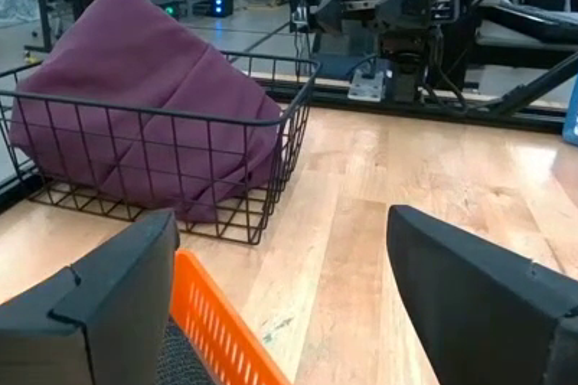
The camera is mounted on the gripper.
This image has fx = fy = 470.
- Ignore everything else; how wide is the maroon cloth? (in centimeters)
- From the image, the width of the maroon cloth is estimated at 21 cm.
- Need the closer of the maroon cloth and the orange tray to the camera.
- In the comparison between the maroon cloth and the orange tray, the closer to the camera is the orange tray.
